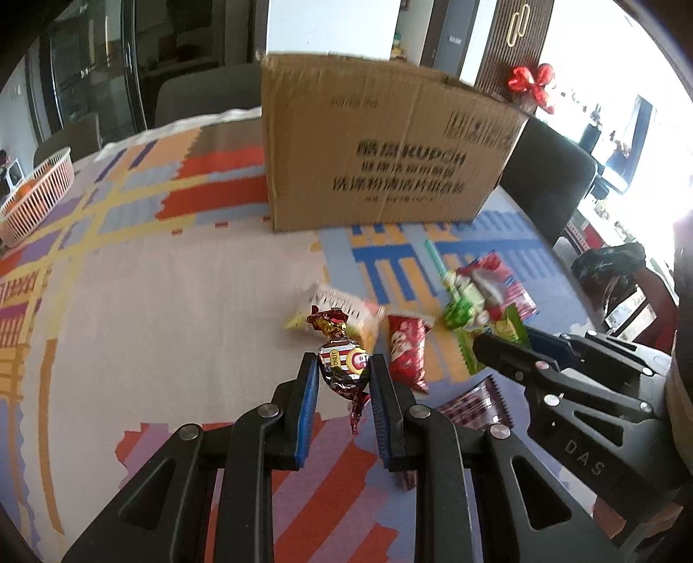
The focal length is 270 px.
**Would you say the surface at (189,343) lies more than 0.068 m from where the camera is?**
yep

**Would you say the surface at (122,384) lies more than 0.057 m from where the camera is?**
yep

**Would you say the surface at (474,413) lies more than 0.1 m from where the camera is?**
yep

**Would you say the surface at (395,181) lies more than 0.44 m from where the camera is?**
nope

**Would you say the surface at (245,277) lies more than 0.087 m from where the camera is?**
yep

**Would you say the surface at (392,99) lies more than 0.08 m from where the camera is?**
yep

